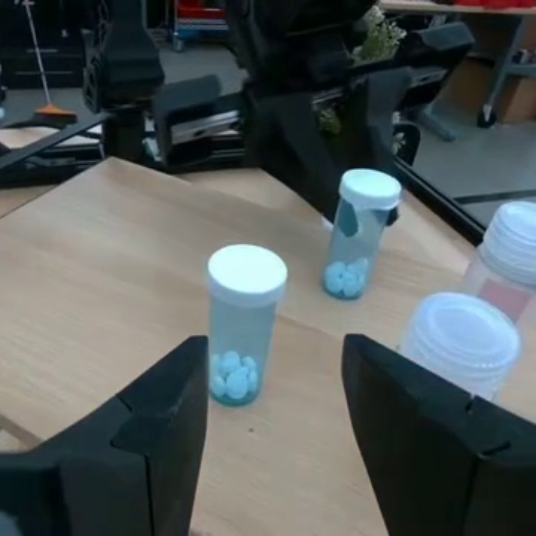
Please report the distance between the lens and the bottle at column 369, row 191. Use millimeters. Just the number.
207
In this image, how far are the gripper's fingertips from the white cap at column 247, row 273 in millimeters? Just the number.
49
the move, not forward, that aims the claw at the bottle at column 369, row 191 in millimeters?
50 right, then 15 up
